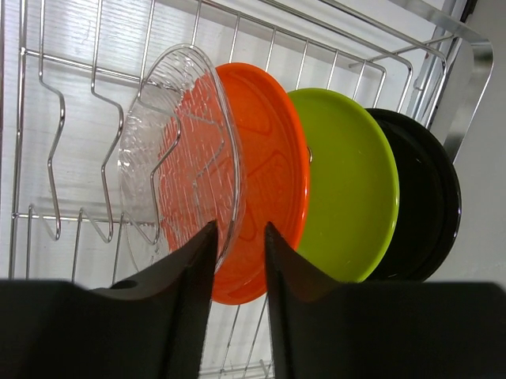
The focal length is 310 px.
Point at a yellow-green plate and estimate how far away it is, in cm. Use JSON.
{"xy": [353, 199], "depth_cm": 19.9}
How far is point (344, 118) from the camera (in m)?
0.199
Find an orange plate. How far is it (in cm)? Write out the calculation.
Location: (273, 140)
Edges: (259, 295), (263, 71)
Size in pixels = sqrt((263 - 259)**2 + (295 - 71)**2) = 224 px
Actual size ~ 12.2 cm
Depth = focal length * actual size / size in pixels = 310 * 12.2 / 224 = 16.9 cm
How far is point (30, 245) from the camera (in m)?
0.245
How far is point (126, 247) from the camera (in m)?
0.274
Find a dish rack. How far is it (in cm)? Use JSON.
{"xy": [76, 55], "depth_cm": 21.4}
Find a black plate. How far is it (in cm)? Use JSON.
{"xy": [429, 205], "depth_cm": 21.0}
